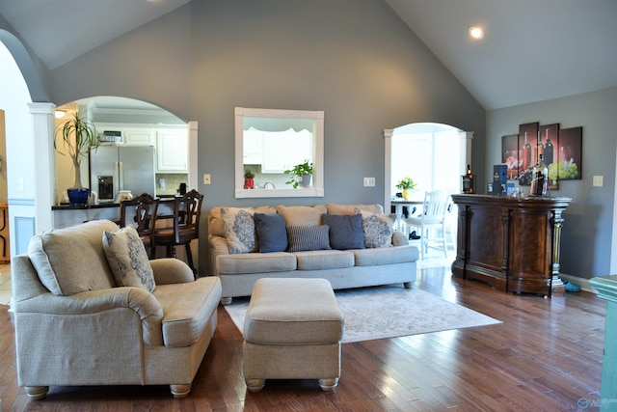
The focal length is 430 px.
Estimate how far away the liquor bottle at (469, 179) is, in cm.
552.3
